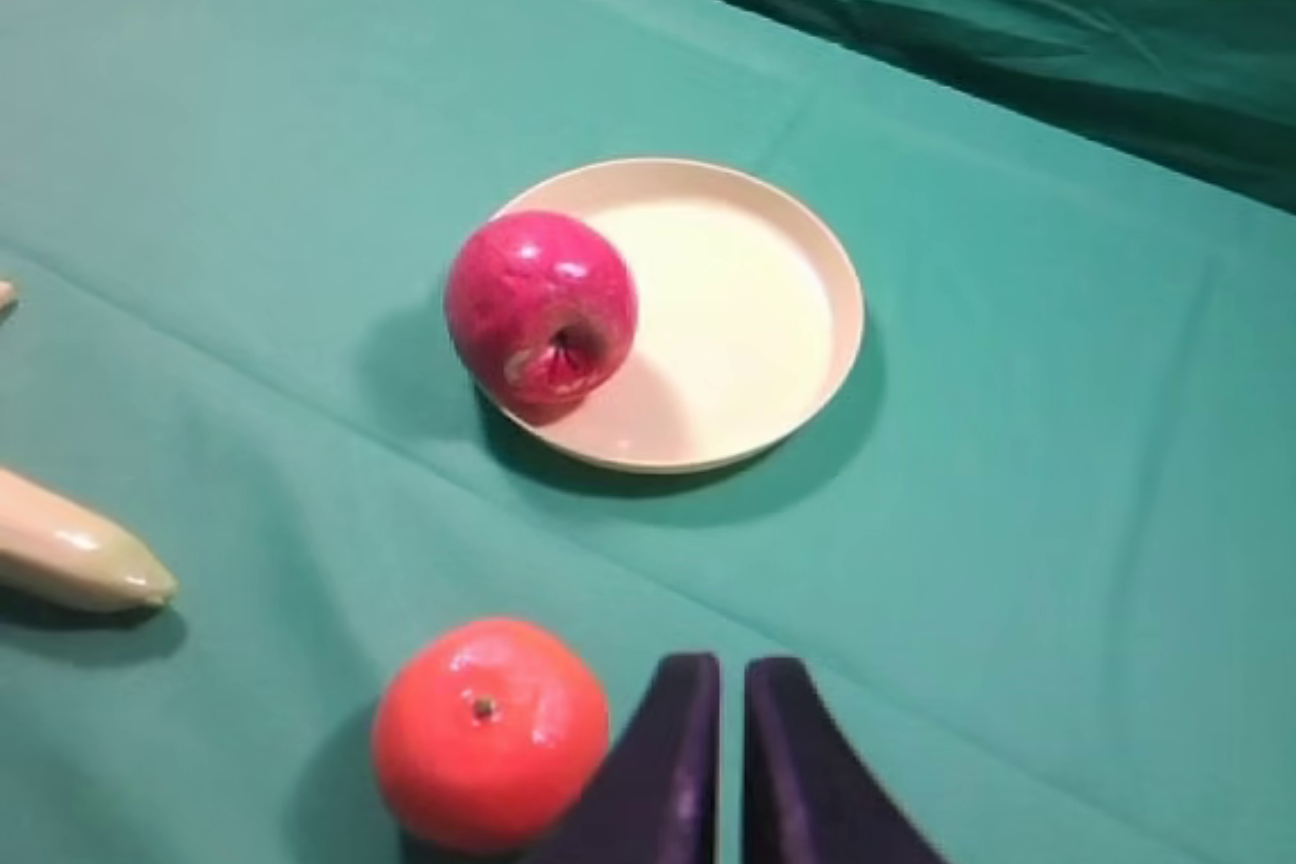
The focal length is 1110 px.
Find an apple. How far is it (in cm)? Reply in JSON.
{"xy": [541, 291], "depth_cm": 41.9}
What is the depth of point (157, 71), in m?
0.601
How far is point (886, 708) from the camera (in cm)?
42.3
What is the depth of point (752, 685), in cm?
10.9
